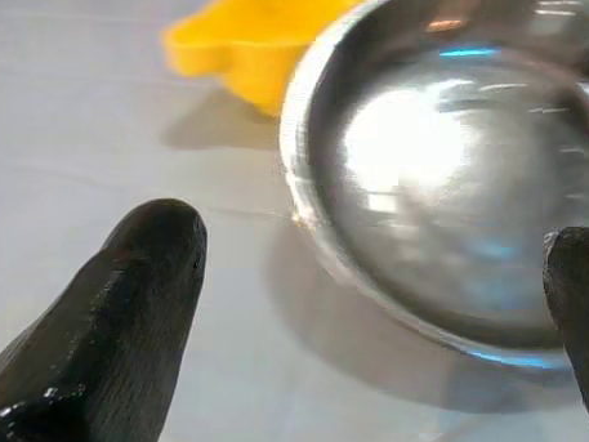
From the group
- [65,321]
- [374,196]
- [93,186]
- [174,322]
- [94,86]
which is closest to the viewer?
[65,321]

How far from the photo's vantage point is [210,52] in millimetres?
270

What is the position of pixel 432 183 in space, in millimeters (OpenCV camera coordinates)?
(54, -15, 203)

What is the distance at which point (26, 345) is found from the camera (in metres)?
0.065

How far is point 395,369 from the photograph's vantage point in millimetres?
175

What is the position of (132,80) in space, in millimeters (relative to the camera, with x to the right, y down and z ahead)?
(-117, -102, 391)

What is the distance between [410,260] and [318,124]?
0.202ft

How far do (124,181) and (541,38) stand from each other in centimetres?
21.7

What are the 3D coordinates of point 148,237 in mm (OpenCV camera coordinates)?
(-23, 3, 86)

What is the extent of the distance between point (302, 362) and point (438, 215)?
0.073 meters

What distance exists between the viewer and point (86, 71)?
16.44 inches

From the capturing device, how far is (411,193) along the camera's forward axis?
200mm

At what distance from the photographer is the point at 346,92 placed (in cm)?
20.5

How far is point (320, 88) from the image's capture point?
0.634 feet

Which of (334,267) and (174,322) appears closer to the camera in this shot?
(174,322)

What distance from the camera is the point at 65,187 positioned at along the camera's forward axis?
0.293 m

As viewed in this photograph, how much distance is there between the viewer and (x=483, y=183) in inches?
8.04

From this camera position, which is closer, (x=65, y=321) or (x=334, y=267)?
(x=65, y=321)

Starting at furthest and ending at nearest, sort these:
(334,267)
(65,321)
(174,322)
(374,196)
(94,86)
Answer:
(94,86), (374,196), (334,267), (174,322), (65,321)

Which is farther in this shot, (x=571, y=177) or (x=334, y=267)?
(x=571, y=177)

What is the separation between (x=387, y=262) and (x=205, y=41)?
0.180m

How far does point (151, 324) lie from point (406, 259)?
0.122m

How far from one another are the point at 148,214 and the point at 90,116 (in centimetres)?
29.2
